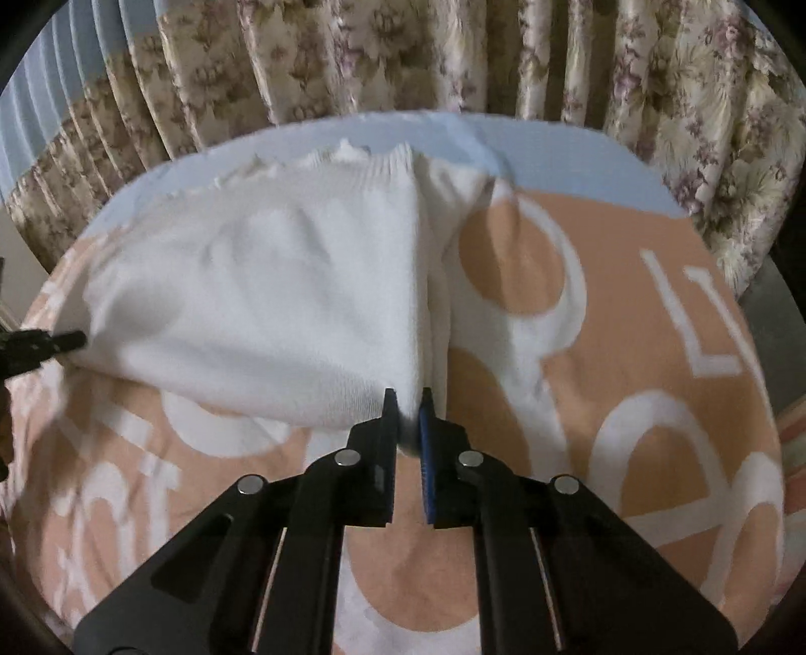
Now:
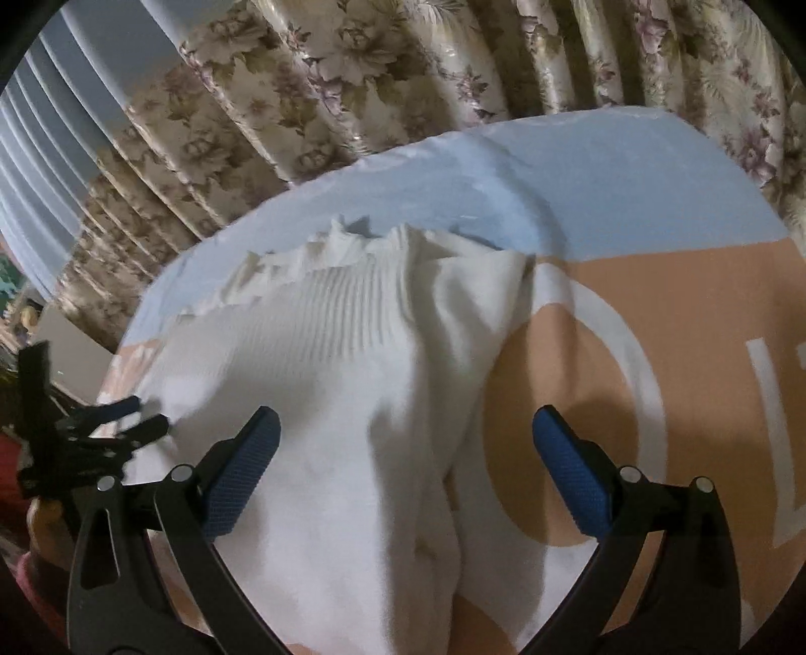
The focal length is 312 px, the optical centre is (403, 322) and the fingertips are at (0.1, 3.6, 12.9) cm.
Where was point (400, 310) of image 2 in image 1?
[408, 174]
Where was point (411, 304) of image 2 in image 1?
[414, 175]
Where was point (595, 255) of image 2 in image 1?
[537, 188]
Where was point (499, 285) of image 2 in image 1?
[472, 183]
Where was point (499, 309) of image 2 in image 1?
[470, 193]
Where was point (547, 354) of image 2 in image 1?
[500, 223]
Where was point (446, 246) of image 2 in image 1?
[437, 160]
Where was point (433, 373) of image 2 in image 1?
[429, 207]
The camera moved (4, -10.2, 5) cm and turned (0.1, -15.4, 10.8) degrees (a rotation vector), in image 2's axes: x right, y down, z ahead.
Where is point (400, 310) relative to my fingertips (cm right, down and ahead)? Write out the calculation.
Match in image 1: (408, 174)
Lens distortion: too large to triangulate
Depth by eye ≈ 15.5 cm
Right of the camera = (x − centre x) × depth / focal length = (400 − 403) × 15.5 / 312 = -0.1 cm
Down from the camera = (y − centre y) × depth / focal length = (310 − 322) × 15.5 / 312 = -0.6 cm
Offset = (right, down, depth) − fingertips = (-0.1, -0.6, 15.5) − (0.1, 3.6, 12.9) = (-0.2, -4.2, 2.6) cm
Between the fingers? no
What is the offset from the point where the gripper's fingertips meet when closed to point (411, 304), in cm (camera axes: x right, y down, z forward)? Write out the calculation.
Match in image 1: (414, 175)
Lens distortion: too large to triangulate
Depth by eye ≈ 15.6 cm
Right of the camera = (x − centre x) × depth / focal length = (411 − 403) × 15.6 / 312 = 0.4 cm
Down from the camera = (y − centre y) × depth / focal length = (304 − 322) × 15.6 / 312 = -0.9 cm
Offset = (right, down, depth) − fingertips = (0.4, -0.9, 15.6) − (0.1, 3.6, 12.9) = (0.3, -4.5, 2.7) cm
Between the fingers? no
